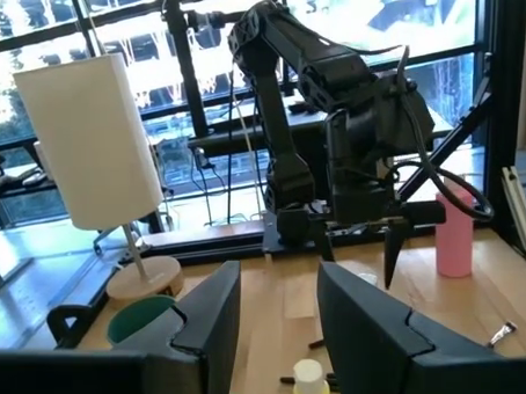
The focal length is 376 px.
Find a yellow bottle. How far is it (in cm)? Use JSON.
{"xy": [309, 388], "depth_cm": 33.6}
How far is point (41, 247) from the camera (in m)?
3.340
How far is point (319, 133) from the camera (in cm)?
108.5
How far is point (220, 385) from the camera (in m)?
0.076
